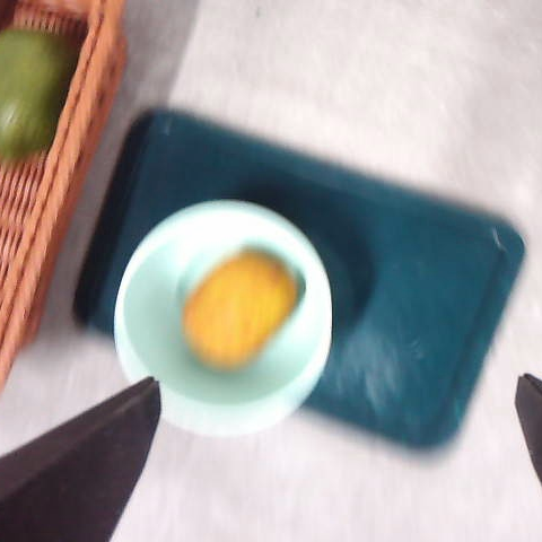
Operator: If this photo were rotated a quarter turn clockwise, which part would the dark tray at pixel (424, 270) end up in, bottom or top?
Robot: Bottom
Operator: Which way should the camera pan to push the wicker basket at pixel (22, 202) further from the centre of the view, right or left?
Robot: Right
